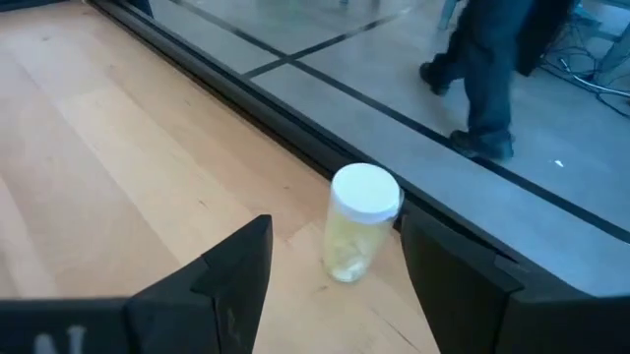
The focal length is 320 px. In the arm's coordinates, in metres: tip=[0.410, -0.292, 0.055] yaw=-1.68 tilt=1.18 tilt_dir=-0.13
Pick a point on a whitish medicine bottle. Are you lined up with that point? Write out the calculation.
Whitish medicine bottle: pixel (366, 196)
Where the gripper would land if it went straight down: (329, 308)
Offset right in the image ≈ 0.010 m
Offset up in the image ≈ 0.017 m
Image right, in the arm's axes = (cos(yaw), sin(yaw)) = (cos(-1.68), sin(-1.68)) = (-0.109, -0.994)
Image up, in the arm's axes = (-sin(yaw), cos(yaw)) = (0.994, -0.109)
Move = offset right · image right + offset up · image up = 0.010 · (-0.109, -0.994) + 0.017 · (0.994, -0.109) = (0.016, -0.012) m
Goal = tip + move = (0.410, -0.292) + (0.016, -0.012) = (0.426, -0.304) m
Length of the move = √(0.016² + (-0.012)²) = 0.02000 m
Lined up (within 0.02 m)? 0.02000 ≥ 0.02, so no
